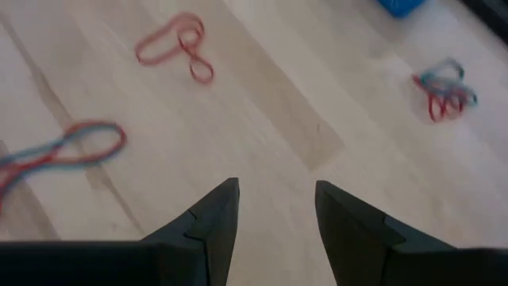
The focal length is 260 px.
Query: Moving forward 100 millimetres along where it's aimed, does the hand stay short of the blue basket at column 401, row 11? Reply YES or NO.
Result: YES.
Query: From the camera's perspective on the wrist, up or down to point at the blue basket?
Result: Up.
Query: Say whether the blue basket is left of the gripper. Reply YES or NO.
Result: NO.
